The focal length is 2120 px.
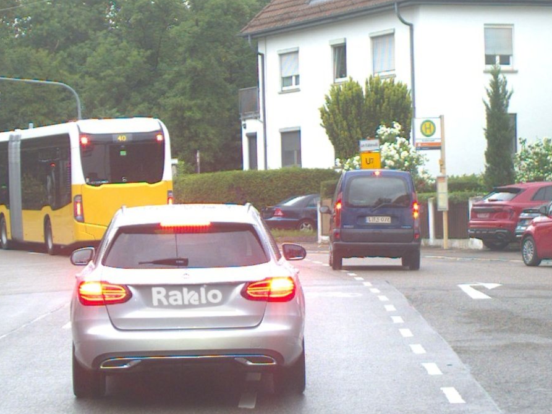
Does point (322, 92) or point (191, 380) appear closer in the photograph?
point (191, 380)

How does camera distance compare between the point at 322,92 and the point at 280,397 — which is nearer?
the point at 280,397

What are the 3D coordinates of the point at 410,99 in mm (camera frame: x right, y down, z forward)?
(3891, -3099, 61464)

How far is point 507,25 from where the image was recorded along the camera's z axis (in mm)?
69378

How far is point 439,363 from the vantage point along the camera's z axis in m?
19.2

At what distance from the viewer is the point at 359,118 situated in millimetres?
61575

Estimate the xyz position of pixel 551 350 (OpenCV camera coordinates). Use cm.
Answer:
(264, 136, 2039)

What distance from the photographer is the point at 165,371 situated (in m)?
14.9

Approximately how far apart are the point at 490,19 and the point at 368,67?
18.1ft

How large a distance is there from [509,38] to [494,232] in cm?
1911

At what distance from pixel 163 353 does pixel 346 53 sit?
59767 millimetres

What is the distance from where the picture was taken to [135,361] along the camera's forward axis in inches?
583

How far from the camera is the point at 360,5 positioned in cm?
7272

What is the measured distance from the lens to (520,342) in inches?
838

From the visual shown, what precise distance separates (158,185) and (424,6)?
62.0ft

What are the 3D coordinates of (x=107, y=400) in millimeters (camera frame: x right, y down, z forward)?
(-1184, 1352, 14885)

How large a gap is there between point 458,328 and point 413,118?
127ft

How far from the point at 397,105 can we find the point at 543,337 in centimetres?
3972

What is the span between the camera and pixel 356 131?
61887mm

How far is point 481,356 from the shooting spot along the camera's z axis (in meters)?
19.9
